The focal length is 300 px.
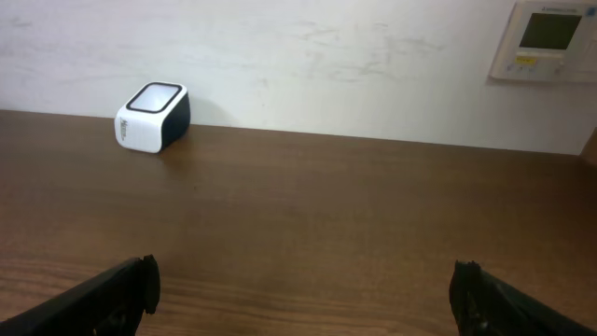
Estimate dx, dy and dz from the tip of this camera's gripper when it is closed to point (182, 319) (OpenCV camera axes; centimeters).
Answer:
(-9.8, 9.7, 16.5)

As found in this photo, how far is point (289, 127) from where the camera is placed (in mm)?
630

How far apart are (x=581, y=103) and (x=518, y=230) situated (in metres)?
0.366

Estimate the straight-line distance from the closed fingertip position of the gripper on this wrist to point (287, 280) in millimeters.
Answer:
222

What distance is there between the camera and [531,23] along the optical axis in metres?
0.506

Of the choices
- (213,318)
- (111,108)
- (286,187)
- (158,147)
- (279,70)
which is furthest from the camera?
(111,108)

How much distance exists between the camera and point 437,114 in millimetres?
598

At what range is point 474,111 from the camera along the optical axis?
59.1 centimetres

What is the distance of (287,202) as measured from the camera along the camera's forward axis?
41.7 cm

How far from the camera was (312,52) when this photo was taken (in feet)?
1.820

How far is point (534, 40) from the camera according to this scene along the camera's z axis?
518 millimetres

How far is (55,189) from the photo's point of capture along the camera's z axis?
409mm

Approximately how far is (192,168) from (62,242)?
0.195 m

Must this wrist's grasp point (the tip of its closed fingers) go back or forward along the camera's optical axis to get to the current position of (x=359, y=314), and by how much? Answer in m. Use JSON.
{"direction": "forward", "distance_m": 0.180}

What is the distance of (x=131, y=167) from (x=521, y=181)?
2.112ft

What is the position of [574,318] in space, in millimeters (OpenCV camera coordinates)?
(264, 144, 286)

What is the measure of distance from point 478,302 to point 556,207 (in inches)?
19.87

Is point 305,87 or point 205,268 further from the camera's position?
point 305,87

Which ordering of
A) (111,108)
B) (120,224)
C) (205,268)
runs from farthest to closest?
(111,108)
(120,224)
(205,268)

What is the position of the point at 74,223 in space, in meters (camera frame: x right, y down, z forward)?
(-0.262, 0.067, 0.355)

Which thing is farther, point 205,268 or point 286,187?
point 286,187

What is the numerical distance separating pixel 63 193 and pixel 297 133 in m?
0.399

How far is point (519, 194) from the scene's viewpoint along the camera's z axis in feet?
1.558

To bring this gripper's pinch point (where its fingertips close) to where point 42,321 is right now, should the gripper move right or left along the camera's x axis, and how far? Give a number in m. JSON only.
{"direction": "left", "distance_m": 0.049}

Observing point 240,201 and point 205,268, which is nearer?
point 205,268

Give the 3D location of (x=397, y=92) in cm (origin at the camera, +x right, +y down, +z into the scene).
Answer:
(19.6, -14.3, 58.2)

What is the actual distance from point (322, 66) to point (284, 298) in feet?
1.392
